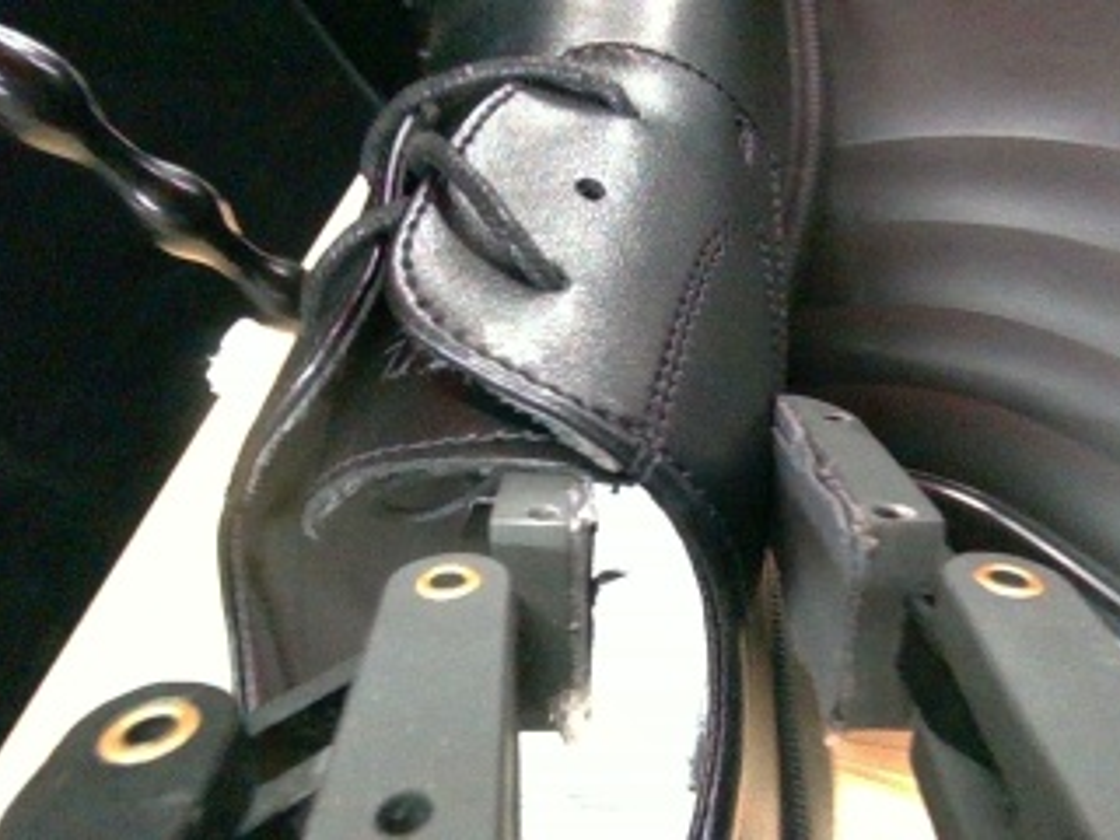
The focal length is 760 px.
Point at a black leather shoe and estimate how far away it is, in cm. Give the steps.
Position in the image: (547, 288)
Edges: (274, 393), (767, 419)
Span in the image = √((767 - 274)² + (419 - 393)²) = 494 px
Physical span ≈ 6.2 cm
Depth = focal length · physical span / span in the image = 760 · 6.2 / 494 = 9.5 cm
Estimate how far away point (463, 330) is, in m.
0.085
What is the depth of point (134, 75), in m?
0.921
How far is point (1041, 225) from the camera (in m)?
0.163
